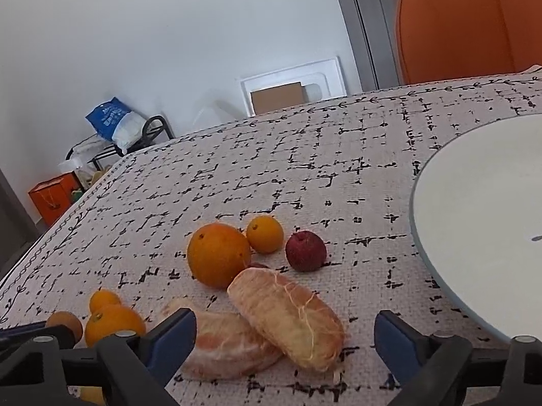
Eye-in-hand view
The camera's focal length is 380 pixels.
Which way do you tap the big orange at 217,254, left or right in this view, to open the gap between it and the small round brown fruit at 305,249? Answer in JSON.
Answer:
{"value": "left"}
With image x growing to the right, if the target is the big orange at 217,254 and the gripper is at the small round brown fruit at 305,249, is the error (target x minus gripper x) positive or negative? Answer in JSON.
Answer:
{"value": "negative"}
